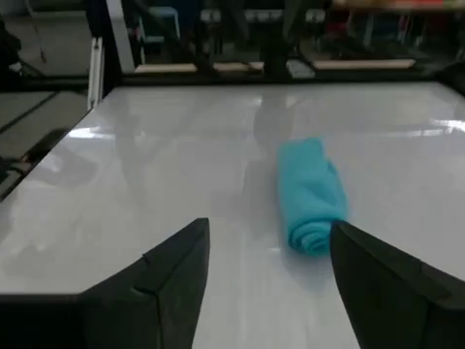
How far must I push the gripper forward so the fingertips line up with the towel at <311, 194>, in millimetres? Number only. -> 175
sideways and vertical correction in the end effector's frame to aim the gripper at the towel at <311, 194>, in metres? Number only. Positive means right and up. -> (0.055, -0.064)
